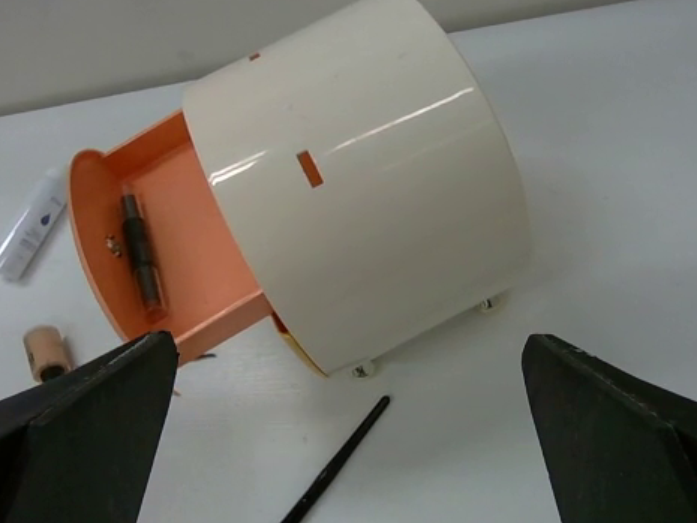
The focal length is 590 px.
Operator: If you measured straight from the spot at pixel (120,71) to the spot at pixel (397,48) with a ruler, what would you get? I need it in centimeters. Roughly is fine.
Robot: approximately 58 cm
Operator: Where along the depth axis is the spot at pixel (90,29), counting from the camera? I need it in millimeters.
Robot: approximately 744 mm
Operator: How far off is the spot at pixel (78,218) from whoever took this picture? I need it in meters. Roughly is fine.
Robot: approximately 0.38 m
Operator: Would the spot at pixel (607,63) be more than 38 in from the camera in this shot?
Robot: no
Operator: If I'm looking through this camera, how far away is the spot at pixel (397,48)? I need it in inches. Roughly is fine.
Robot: approximately 14 in
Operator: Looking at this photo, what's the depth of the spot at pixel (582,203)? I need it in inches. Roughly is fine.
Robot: approximately 21 in
